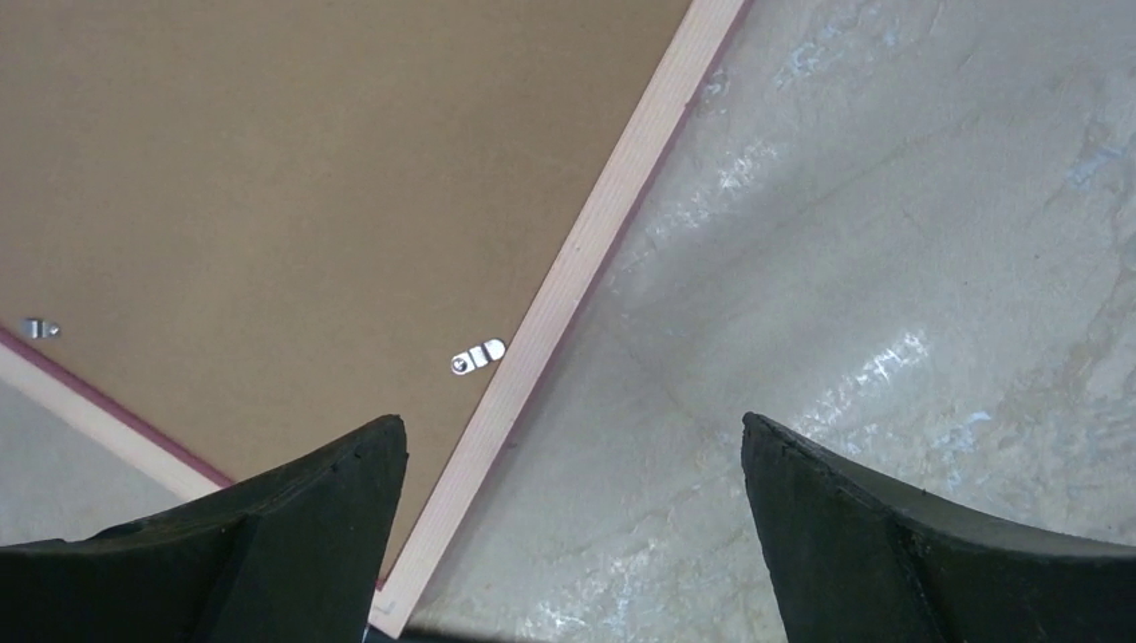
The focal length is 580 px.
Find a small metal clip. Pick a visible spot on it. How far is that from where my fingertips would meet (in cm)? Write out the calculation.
Where the fingertips would meet: pixel (571, 432), depth: about 14.8 cm
Small metal clip: pixel (486, 351), depth: about 22.9 cm
Forward = object depth - fingertip depth = 22.9 - 14.8 = 8.1 cm
Right of the fingertips: about -3.4 cm
Down from the fingertips: about -1.7 cm
Total distance = sqrt(forward^2 + right^2 + down^2) = sqrt(8.1^2 + (-3.4)^2 + (-1.7)^2) = 8.9 cm
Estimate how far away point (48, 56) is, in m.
0.248
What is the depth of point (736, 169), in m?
0.215
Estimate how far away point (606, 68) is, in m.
0.209
